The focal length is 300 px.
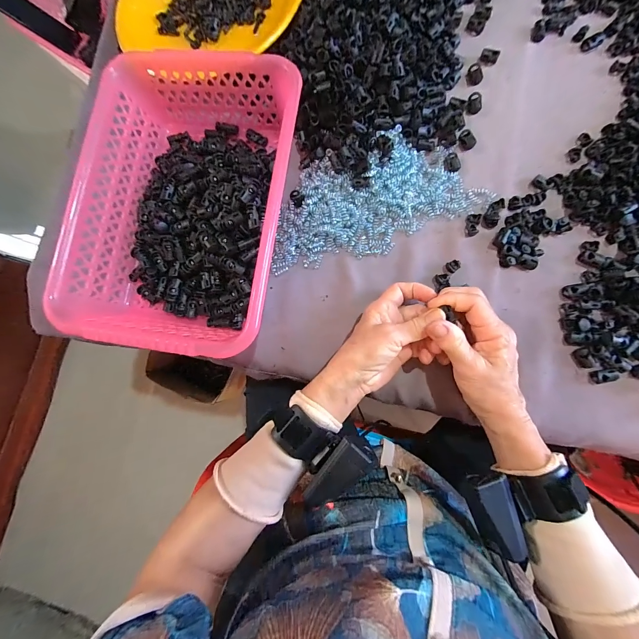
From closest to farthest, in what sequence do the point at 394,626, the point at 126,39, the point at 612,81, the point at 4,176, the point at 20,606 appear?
1. the point at 394,626
2. the point at 612,81
3. the point at 126,39
4. the point at 20,606
5. the point at 4,176

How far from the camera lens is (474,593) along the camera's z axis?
21.3 centimetres

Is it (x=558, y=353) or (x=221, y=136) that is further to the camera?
(x=221, y=136)

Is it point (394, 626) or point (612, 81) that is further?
point (612, 81)

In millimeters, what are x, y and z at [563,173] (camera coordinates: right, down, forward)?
(267, -160, 328)

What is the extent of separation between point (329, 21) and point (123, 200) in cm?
30.2

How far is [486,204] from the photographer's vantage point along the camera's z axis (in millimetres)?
330

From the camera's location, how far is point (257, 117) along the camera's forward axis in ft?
1.174

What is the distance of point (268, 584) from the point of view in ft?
0.869

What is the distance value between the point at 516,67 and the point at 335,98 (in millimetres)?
221

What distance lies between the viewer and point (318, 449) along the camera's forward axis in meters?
0.266

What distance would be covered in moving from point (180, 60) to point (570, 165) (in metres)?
0.437

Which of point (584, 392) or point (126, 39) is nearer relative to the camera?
point (584, 392)

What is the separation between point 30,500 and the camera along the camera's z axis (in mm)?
860

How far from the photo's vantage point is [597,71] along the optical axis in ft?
1.130

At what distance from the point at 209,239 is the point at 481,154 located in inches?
12.48

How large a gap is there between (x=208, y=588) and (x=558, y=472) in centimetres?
29.6

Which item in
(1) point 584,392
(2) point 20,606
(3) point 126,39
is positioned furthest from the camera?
(2) point 20,606

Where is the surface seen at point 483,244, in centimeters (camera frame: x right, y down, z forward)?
(18.0, -8.2, 32.8)

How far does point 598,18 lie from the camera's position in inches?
13.60

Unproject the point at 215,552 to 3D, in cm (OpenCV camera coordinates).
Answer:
(-8.4, 18.8, 24.2)

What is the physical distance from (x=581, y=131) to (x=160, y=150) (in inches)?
19.73

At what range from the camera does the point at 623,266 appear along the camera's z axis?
0.302 metres
